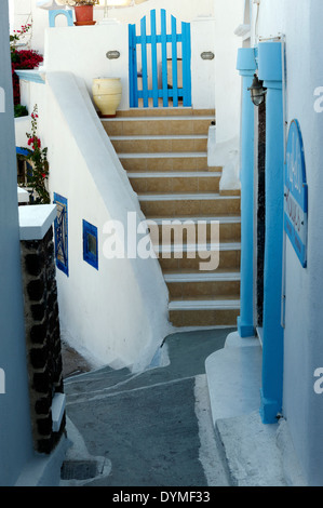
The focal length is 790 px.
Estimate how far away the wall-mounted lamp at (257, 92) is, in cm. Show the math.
Edges: (253, 74), (262, 102)
Actual size ≈ 23.8 cm
Size in pixels = √((262 − 253)² + (102 − 74)²) = 29 px
Distance from the camera = focal length × actual size ÷ size in pixels = 790 × 23.8 ÷ 29 = 648.3 cm
